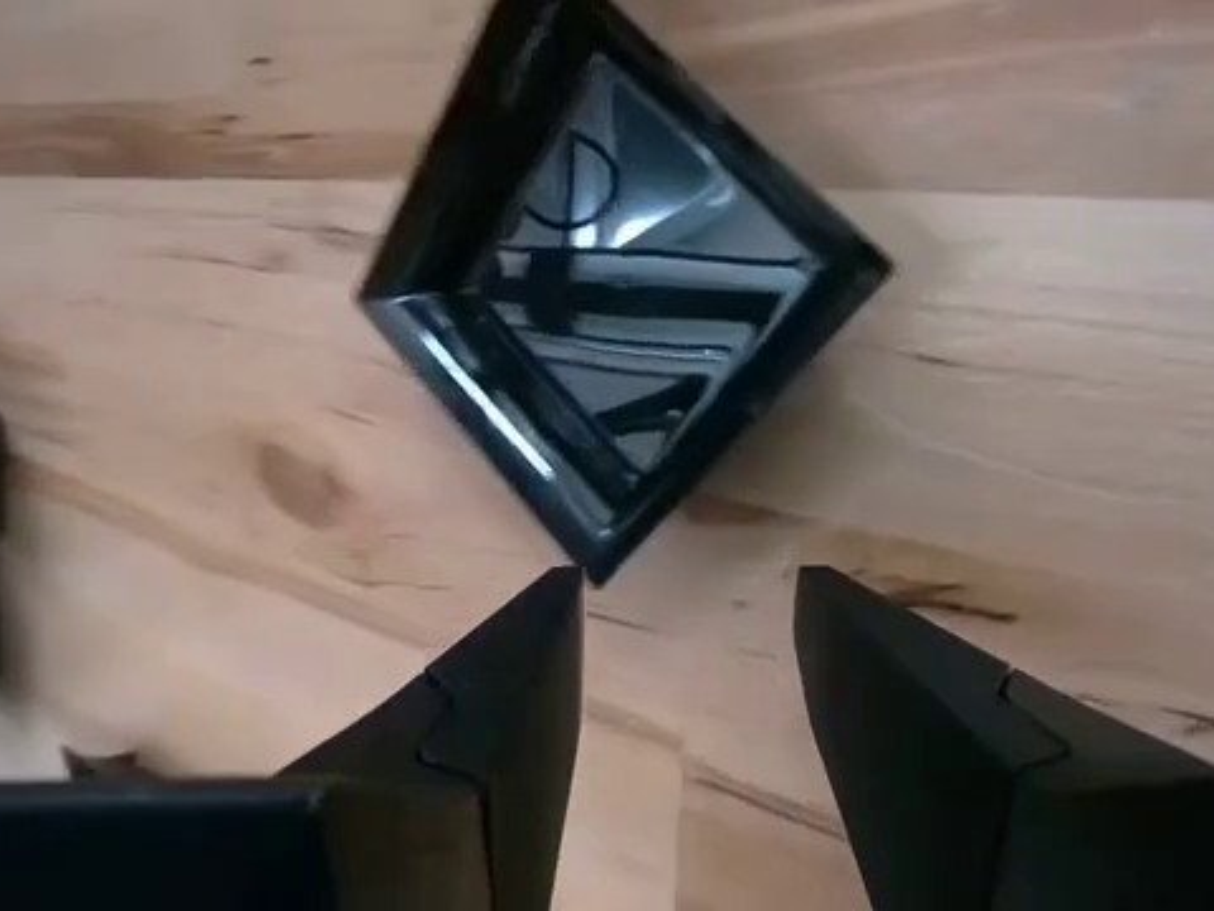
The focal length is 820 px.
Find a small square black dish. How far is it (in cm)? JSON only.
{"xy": [615, 279], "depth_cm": 11.4}
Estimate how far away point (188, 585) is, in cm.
22.9
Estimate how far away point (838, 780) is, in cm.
9.0
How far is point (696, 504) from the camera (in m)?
0.128
